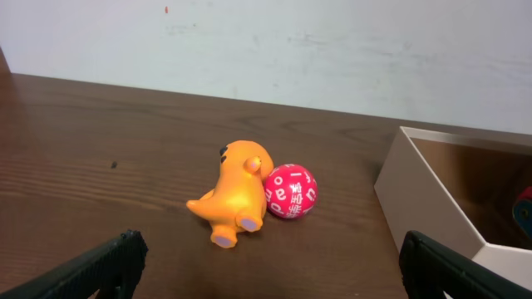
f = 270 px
Do you know how far the fingertips are from the red numbered ball? A rough figure will do.
20 cm
Which way to the orange dinosaur from the tool tip, left or right?
Left
Range to the orange dinosaur? A rough figure will do.
25 cm
